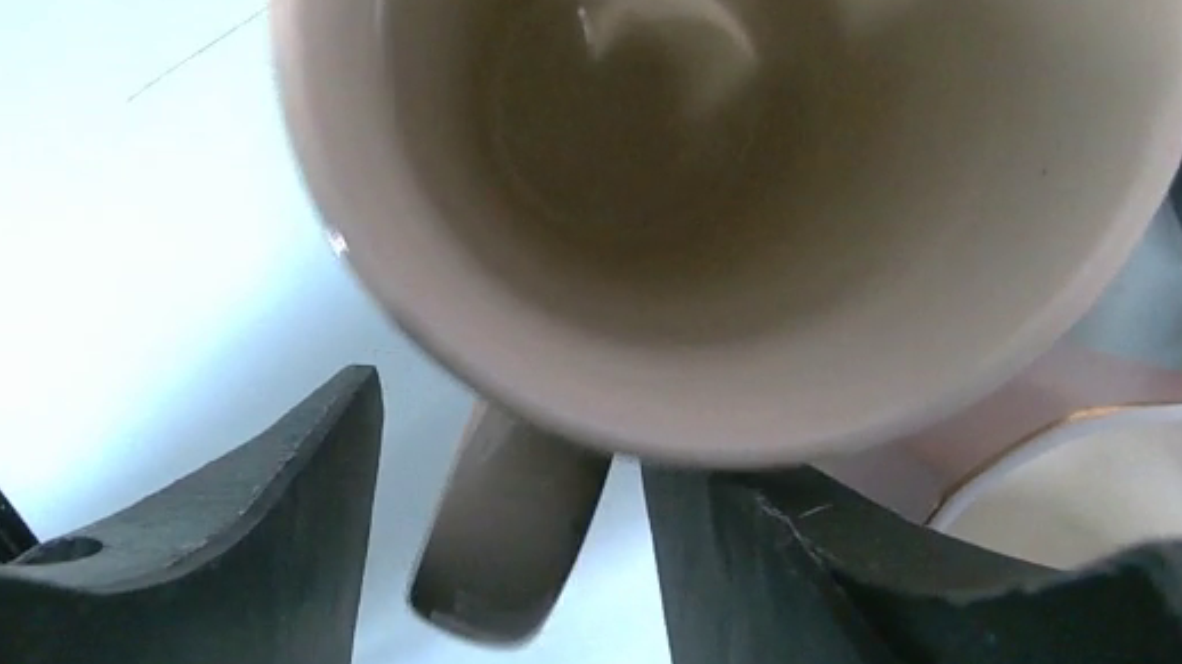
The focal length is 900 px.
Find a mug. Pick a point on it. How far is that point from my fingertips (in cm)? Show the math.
Where the fingertips would meet: at (507, 385), depth ≈ 14.9 cm
Mug: at (740, 78), depth ≈ 19.6 cm
Forward = object depth - fingertip depth = 19.6 - 14.9 = 4.7 cm
Right of the fingertips ≈ 5.1 cm
Down from the fingertips ≈ -6.2 cm
Total distance = sqrt(forward^2 + right^2 + down^2) = sqrt(4.7^2 + 5.1^2 + (-6.2)^2) = 9.3 cm
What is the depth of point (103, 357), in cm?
23.8
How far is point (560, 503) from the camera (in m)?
0.108
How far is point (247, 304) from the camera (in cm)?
23.5
